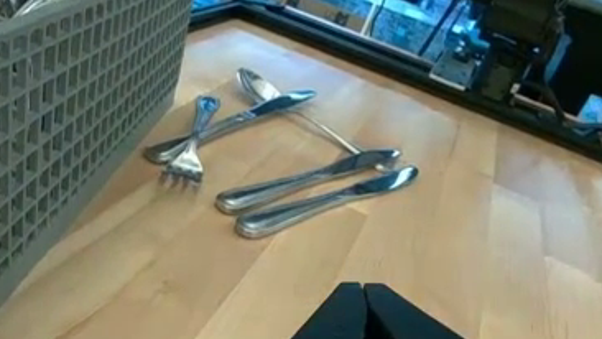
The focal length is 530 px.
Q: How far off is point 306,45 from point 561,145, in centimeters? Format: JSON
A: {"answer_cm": 35.7}
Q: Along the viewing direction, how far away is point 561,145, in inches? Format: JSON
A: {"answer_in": 26.8}
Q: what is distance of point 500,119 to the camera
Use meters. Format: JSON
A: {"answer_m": 0.695}
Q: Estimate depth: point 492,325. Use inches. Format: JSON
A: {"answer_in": 12.9}
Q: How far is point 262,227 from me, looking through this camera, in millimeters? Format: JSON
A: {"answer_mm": 344}
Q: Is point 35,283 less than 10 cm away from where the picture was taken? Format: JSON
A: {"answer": false}
